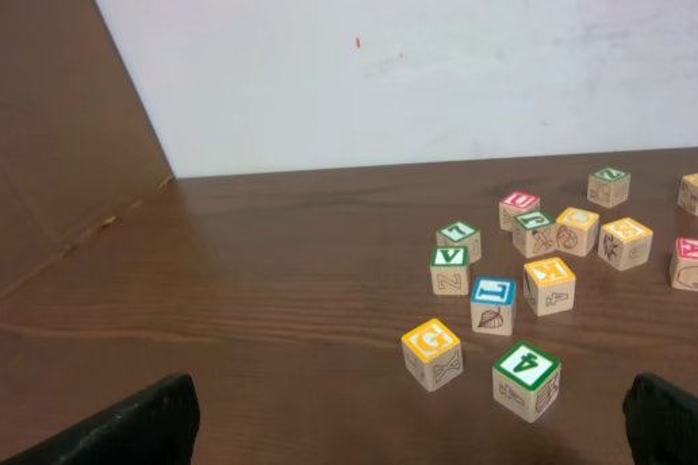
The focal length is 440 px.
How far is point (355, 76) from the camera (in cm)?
57.6
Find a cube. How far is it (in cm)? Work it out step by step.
Pixel: (549, 277)
Edges: (544, 259), (555, 312)
Apparent size = sqrt((555 - 544)^2 + (312 - 259)^2) = 54 px
Real size ≈ 4.1 cm
Distance = focal length * real size / apparent size = 440 * 4.1 / 54 = 33.4 cm
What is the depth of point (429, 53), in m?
0.547
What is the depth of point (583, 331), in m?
0.319
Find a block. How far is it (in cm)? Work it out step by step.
Pixel: (526, 371)
Edges: (498, 361), (554, 398)
Apparent size = sqrt((554 - 498)^2 + (398 - 361)^2) = 67 px
Real size ≈ 4.2 cm
Distance = focal length * real size / apparent size = 440 * 4.2 / 67 = 27.6 cm
